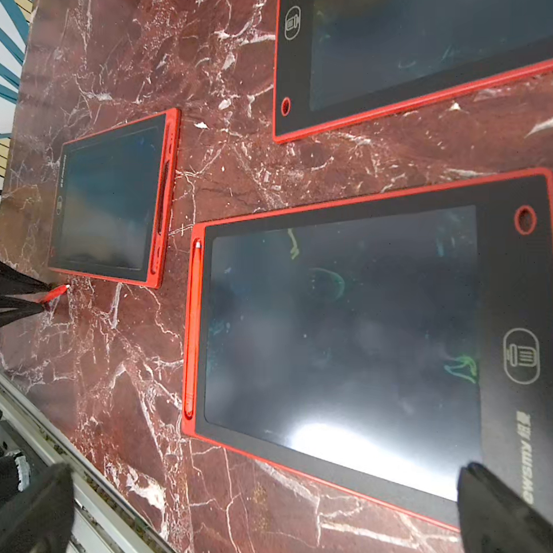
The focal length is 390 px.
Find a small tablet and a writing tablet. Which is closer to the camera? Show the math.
Small tablet: pixel (113, 202), depth ~ 37.8 cm
Writing tablet: pixel (422, 14), depth ~ 19.9 cm
Comparison: 19.9 < 37.8
Closer: writing tablet
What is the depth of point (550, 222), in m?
0.156
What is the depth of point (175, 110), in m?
0.326
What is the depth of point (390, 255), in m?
0.196
